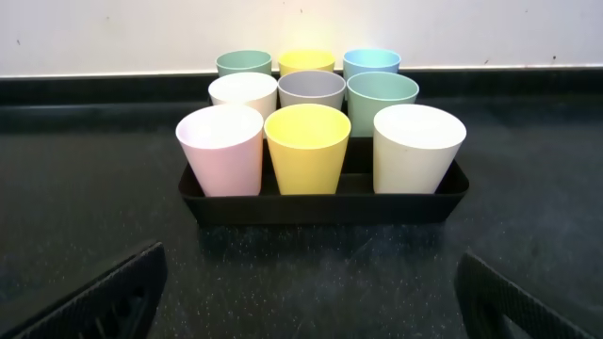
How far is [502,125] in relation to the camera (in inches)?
16.85

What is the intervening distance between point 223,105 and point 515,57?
454 millimetres

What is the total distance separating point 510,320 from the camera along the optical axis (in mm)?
64

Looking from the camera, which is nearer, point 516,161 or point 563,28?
point 516,161

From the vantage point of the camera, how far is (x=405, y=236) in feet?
0.93

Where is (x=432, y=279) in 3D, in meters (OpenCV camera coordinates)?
(0.113, 0.089, 0.249)

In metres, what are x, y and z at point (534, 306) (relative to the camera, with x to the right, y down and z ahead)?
(0.048, 0.027, 0.060)

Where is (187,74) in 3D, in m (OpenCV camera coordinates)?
(-0.167, -0.148, 0.473)

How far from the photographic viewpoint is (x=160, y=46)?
460 mm

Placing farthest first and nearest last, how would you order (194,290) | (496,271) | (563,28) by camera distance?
(563,28) > (194,290) > (496,271)

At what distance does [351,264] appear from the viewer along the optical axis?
0.26 meters

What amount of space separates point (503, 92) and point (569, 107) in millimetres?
94

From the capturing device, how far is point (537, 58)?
0.46m

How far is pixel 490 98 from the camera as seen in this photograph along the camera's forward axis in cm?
49.0

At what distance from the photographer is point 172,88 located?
1.590 ft

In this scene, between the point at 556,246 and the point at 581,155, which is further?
the point at 581,155

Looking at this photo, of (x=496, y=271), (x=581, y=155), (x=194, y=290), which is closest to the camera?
(x=496, y=271)

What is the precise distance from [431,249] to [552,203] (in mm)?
155

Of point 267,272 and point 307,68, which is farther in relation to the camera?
point 307,68

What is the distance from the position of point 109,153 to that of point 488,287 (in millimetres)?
442

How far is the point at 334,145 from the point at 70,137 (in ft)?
1.31

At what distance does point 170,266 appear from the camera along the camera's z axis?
0.26 m

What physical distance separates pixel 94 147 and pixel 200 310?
0.994 feet
